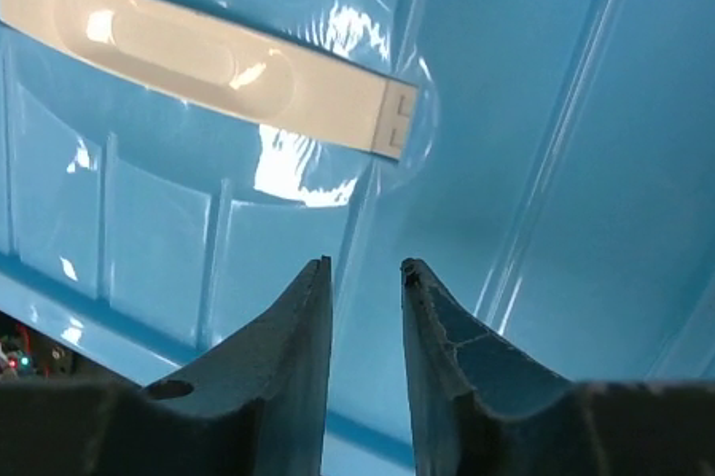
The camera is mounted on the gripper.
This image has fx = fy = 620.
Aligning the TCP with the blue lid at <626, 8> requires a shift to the right.
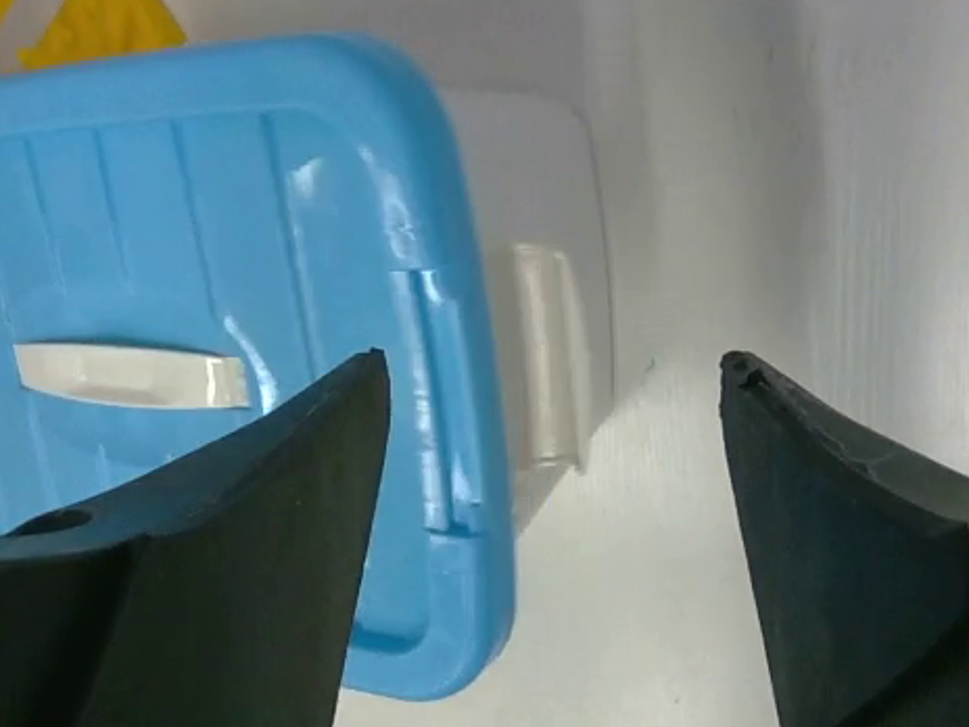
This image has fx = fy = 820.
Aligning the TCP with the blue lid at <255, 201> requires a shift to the left.
